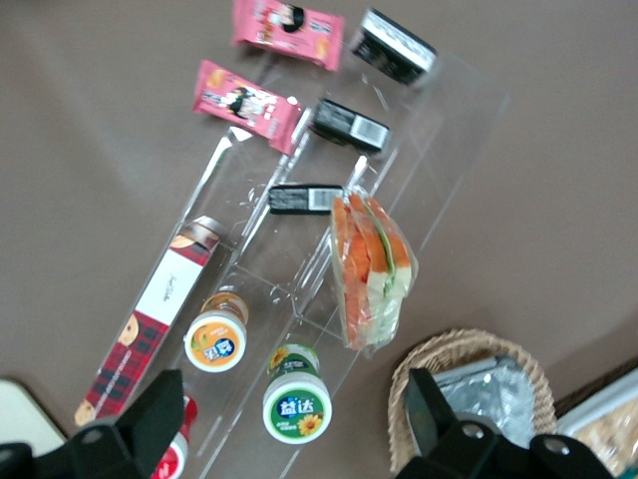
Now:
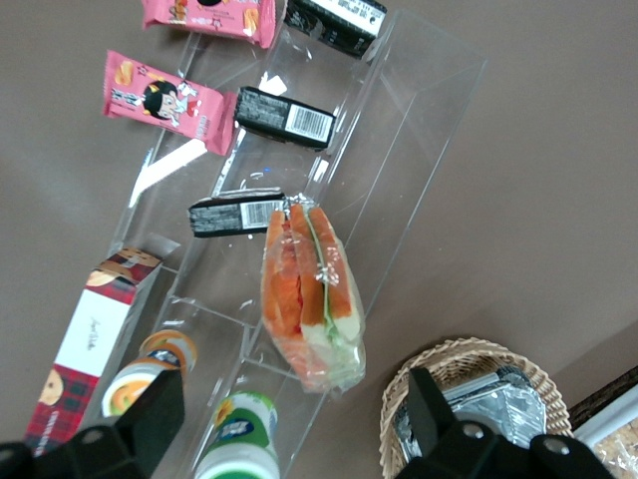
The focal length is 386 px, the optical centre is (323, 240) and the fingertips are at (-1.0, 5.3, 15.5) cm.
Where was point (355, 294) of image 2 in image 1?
[410, 254]
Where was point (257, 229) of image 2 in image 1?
[320, 211]
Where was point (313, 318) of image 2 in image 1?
[380, 268]
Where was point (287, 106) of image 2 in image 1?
[353, 117]
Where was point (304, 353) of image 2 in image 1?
[361, 302]
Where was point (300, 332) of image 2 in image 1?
[366, 281]
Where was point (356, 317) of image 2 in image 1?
[410, 273]
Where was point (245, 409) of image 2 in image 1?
[298, 354]
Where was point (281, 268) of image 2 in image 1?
[350, 235]
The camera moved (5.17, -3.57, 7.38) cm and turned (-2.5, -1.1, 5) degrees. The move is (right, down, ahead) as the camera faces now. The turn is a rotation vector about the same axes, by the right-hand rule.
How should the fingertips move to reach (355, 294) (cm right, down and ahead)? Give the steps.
Same point in image 1: (410, 254)
Lens distortion: small
Without the rotation = (410, 254) rotated by (2.5, 1.1, -5) degrees = (418, 229)
Parallax in y = 229 − 294 = -65 px
Pixels from centre = 229 − 240 = -11 px
Depth = (focal length × move down − pixels from centre × move ahead) ÷ parallax = (386 × (-3.57) − (-11) × 7.38) ÷ (-65) = (-1378.02 − (-81.18)) ÷ (-65) = -1296.84 ÷ (-65) = 20.0 cm
Right of the camera = (x − centre x) × depth ÷ focal length = (355 − 323) × 20.0 ÷ 386 = 1.7 cm
Down from the camera = (y − centre y) × depth ÷ focal length = (294 − 240) × 20.0 ÷ 386 = 2.8 cm
Offset = (right, down, depth) − fingertips = (1.7, 2.8, 20.0) − (-1.0, 5.3, 15.5) = (2.7, -2.5, 4.5) cm
Between the fingers? no
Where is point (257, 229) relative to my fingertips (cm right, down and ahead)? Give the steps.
Same point in image 1: (320, 211)
Lens distortion: small
Without the rotation = (320, 211) rotated by (2.5, 1.1, -5) degrees = (324, 194)
Parallax in x = 324 − 257 = 67 px
Pixels from centre = 324 − 323 = 1 px
Depth = (focal length × move right − pixels from centre × move ahead) ÷ parallax = (386 × 5.17 − 1 × 7.38) ÷ 67 = (1995.62 − 7.38) ÷ 67 = 1988.24 ÷ 67 = 29.7 cm
Right of the camera = (x − centre x) × depth ÷ focal length = (257 − 323) × 29.7 ÷ 386 = -5.1 cm
Down from the camera = (y − centre y) × depth ÷ focal length = (229 − 240) × 29.7 ÷ 386 = -0.8 cm
Offset = (right, down, depth) − fingertips = (-5.1, -0.8, 29.7) − (-1.0, 5.3, 15.5) = (-4.1, -6.1, 14.2) cm
Between the fingers? no
